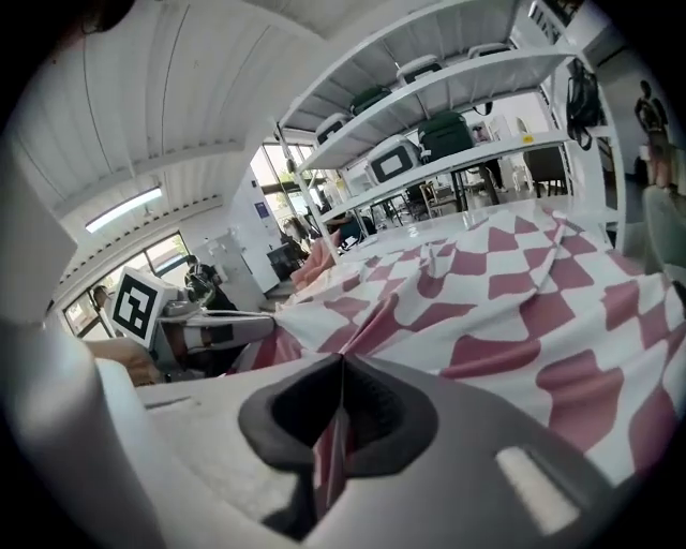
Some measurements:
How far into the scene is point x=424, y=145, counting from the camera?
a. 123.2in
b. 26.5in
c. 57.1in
b. 26.5in
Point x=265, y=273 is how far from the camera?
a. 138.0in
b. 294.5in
a. 138.0in
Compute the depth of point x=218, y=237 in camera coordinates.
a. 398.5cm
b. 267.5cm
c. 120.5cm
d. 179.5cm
b. 267.5cm
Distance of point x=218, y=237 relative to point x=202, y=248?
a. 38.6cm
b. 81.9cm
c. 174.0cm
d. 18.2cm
a. 38.6cm
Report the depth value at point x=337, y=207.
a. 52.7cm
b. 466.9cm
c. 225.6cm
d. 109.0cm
d. 109.0cm
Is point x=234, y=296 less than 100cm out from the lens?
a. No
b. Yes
a. No
